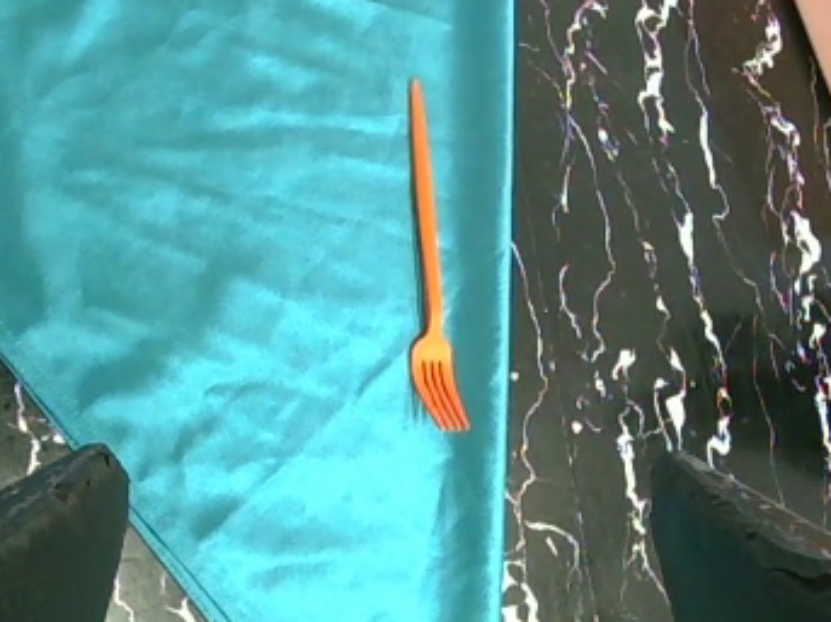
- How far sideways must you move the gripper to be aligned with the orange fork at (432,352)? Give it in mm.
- 13 mm right
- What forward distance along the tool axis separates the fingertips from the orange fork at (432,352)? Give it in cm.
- ~21.2 cm
